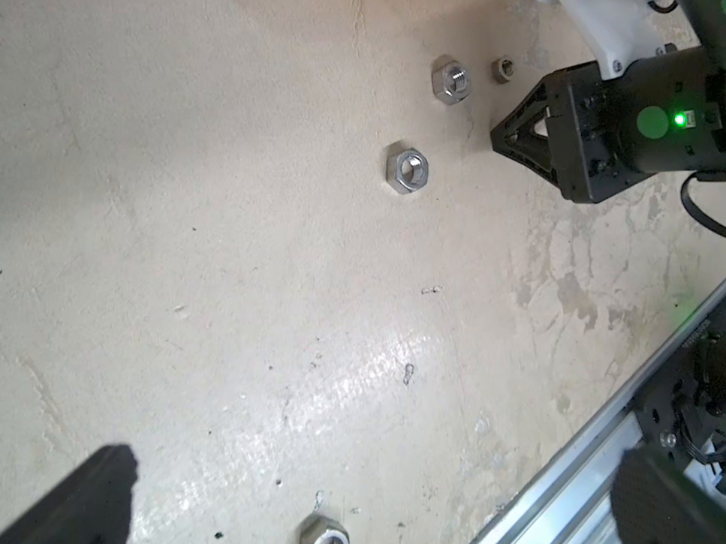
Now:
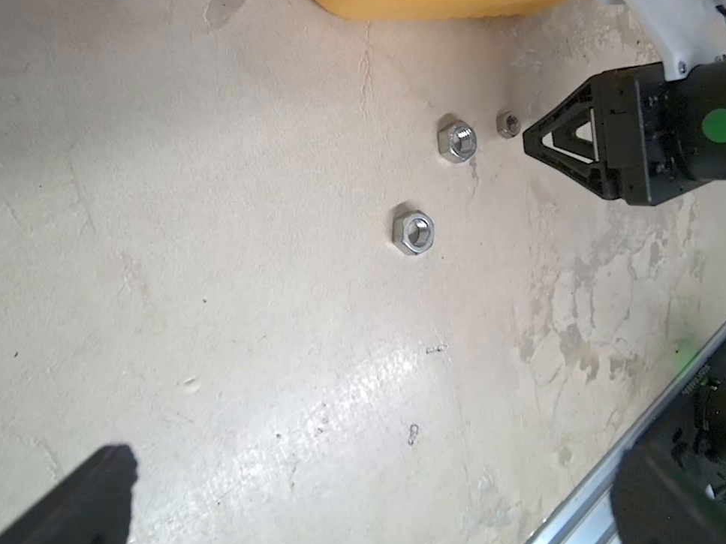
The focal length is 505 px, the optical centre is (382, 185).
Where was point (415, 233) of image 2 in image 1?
[409, 172]
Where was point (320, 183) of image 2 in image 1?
[312, 117]
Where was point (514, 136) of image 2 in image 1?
[510, 81]
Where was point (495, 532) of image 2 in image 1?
[493, 475]
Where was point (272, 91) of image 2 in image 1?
[261, 23]
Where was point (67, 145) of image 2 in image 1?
[51, 64]
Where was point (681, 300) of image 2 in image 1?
[680, 255]
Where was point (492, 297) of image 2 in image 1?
[489, 241]
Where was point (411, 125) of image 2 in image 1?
[404, 64]
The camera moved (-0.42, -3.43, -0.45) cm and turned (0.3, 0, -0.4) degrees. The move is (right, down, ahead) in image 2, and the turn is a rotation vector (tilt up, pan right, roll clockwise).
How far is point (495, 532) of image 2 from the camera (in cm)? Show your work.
Same point in image 1: (493, 475)
Lens distortion: small, but non-square pixels can throw off triangulation
Depth ≈ 32.9 cm
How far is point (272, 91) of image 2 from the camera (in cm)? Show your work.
Same point in image 1: (261, 23)
Lens distortion: small, but non-square pixels can throw off triangulation
Depth ≈ 28.7 cm
